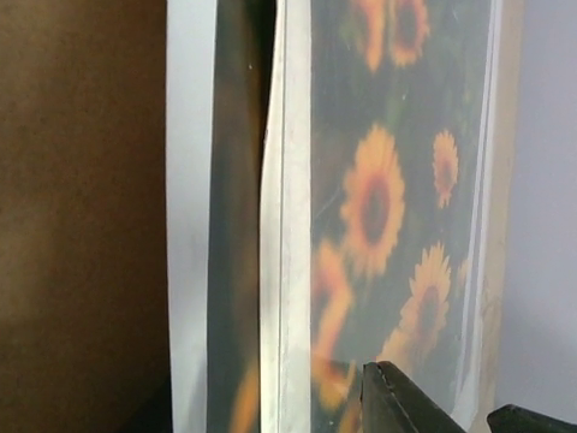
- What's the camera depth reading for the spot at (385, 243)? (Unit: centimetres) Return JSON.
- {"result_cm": 19.0}
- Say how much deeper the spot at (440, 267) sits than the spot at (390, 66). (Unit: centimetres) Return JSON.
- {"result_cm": 8.0}
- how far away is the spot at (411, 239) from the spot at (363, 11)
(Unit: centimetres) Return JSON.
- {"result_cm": 10.4}
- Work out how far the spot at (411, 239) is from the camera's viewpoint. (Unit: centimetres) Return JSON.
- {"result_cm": 21.5}
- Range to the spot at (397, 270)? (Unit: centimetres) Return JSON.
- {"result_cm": 20.2}
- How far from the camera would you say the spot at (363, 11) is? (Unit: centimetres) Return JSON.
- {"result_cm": 15.3}
